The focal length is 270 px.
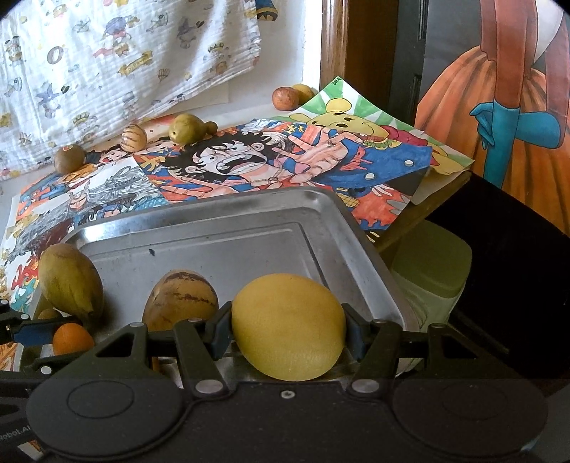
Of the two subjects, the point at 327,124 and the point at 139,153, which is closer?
the point at 139,153

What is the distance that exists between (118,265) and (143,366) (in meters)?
0.193

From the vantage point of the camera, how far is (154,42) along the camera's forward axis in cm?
34.1

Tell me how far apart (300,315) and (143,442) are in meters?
0.081

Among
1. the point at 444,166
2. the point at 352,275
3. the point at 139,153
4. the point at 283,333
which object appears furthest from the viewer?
the point at 139,153

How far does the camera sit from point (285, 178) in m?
0.321

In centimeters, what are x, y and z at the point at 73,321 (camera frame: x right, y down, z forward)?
(-15.6, 5.5, 14.2)

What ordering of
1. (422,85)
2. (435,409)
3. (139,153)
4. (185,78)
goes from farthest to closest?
1. (422,85)
2. (185,78)
3. (139,153)
4. (435,409)

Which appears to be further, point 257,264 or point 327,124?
point 327,124

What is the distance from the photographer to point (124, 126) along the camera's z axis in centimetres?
41.9

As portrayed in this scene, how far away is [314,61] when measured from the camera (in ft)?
1.875

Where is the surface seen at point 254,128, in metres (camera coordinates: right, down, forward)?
(-0.065, -0.226, 0.475)

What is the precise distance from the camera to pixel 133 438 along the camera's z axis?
34mm

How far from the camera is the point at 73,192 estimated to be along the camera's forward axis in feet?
1.029

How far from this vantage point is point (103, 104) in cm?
36.0

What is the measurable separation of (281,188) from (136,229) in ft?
0.514

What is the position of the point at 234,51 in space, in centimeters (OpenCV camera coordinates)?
(-11.5, -42.3, 45.9)

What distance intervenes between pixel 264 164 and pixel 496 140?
59.2cm

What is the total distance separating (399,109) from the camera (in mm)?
675

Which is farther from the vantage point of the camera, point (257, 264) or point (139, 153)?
point (139, 153)

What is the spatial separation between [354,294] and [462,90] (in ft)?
2.186

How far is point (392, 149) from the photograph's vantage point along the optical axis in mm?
305

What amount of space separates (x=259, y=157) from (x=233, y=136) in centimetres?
11.1
